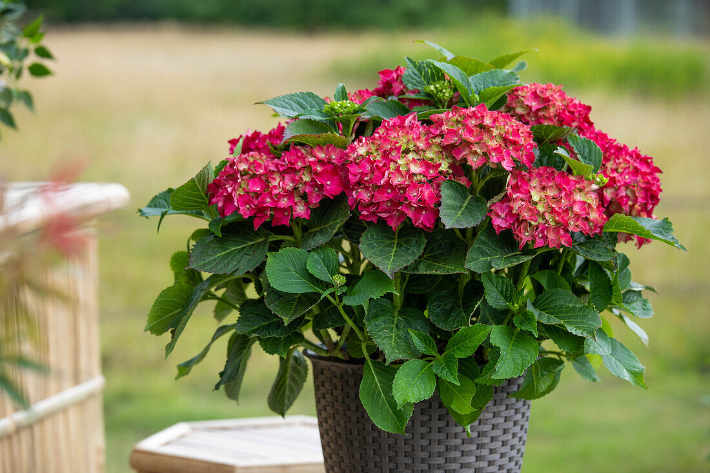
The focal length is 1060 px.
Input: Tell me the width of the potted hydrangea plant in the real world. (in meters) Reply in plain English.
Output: The estimated width of the potted hydrangea plant is 0.63 m.
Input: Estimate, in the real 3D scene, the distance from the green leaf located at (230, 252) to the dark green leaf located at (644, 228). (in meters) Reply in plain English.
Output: A straight line from the green leaf located at (230, 252) to the dark green leaf located at (644, 228) would be 0.50 m long.
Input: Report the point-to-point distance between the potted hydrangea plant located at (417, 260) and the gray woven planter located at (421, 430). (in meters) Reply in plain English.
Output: The estimated distance from the gray woven planter located at (421, 430) to the potted hydrangea plant located at (417, 260) is 0.22 m.
